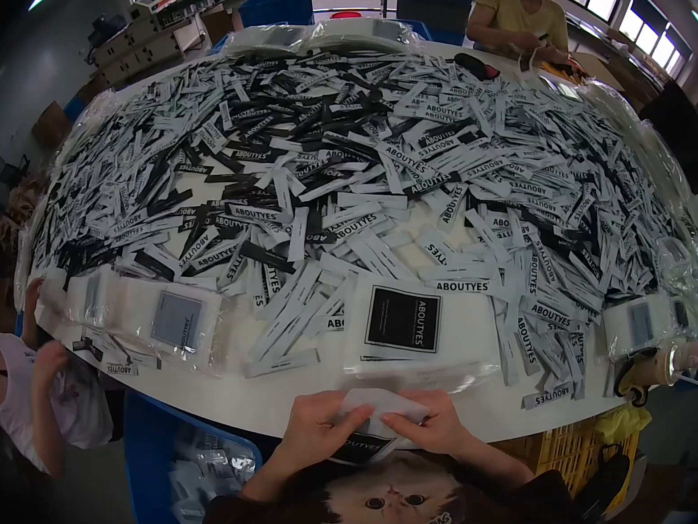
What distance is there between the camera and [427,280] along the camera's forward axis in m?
0.43

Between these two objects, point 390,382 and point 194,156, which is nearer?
point 390,382

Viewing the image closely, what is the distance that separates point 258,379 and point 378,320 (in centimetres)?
20.9

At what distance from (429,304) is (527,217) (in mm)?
270

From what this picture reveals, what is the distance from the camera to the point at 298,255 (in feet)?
1.34

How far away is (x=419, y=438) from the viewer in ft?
0.81

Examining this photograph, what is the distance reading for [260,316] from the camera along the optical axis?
417 mm

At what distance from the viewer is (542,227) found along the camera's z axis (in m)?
0.43

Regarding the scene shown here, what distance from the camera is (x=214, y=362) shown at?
36.1 centimetres

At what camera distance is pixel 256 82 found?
638 mm

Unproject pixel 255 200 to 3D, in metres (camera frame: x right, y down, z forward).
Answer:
(-0.177, -0.114, 0.484)

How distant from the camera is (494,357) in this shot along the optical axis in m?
0.36

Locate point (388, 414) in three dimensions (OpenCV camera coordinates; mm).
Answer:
(41, 167, 264)

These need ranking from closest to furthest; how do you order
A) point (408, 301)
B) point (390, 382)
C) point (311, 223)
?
point (390, 382)
point (408, 301)
point (311, 223)

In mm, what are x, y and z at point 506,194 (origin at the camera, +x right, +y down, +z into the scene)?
(295, -128, 443)

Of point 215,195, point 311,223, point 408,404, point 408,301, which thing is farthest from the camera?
point 215,195

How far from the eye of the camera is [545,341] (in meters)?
0.36

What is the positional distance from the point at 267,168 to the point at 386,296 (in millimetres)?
350

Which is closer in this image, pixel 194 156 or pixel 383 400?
pixel 383 400

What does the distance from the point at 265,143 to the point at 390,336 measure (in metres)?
0.48

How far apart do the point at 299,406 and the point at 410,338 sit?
7.44 inches

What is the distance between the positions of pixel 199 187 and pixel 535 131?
0.77 m

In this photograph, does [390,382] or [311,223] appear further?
[311,223]
